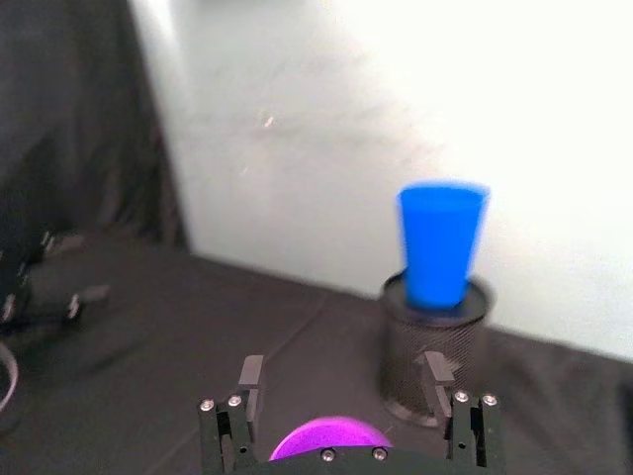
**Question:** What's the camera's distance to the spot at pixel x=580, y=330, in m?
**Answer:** 0.665

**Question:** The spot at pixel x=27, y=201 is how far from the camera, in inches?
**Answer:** 27.9

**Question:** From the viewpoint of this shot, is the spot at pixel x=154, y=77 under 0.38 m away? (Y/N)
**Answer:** N

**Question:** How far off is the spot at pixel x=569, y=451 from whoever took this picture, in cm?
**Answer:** 27.9

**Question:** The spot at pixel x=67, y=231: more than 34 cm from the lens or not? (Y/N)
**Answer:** Y

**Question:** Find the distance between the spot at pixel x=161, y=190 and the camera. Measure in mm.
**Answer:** 949

